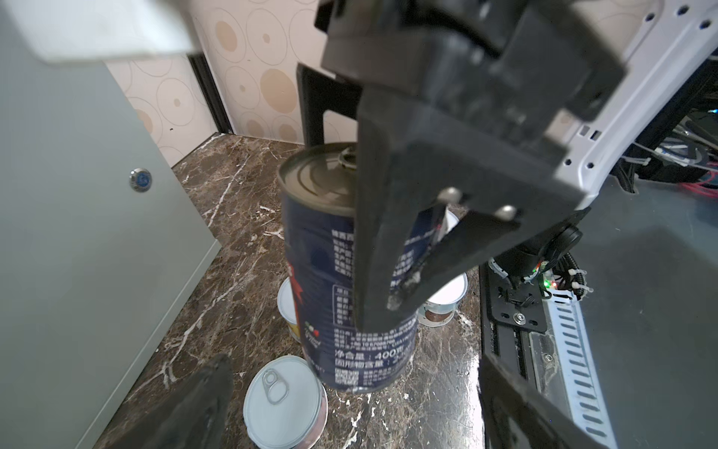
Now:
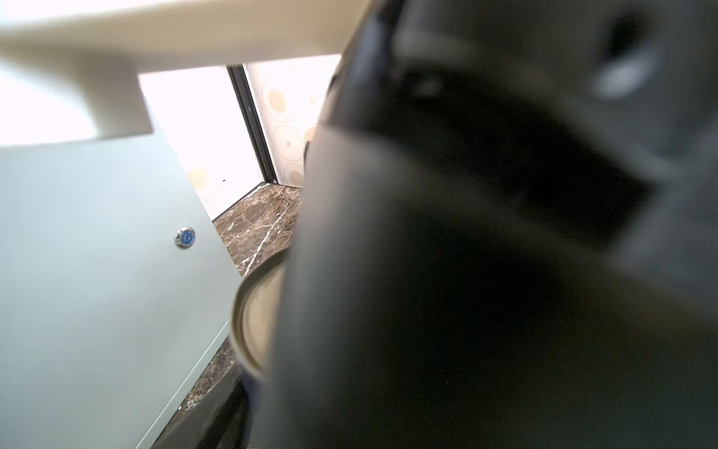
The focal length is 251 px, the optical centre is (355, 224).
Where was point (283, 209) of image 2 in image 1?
[243, 160]
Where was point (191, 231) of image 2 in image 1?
[147, 173]
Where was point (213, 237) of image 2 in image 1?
[173, 182]
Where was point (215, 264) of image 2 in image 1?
[177, 210]
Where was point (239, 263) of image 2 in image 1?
[202, 214]
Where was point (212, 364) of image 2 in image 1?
[185, 309]
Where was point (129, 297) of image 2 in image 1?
[88, 240]
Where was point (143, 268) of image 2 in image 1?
[99, 210]
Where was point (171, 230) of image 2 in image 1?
[124, 170]
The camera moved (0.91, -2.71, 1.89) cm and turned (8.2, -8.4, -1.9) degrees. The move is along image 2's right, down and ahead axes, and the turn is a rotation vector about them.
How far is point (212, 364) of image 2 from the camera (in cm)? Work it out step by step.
In image 1: (185, 309)
Lens distortion: small, but non-square pixels can throw off triangulation
Estimated depth ≈ 37.2 cm
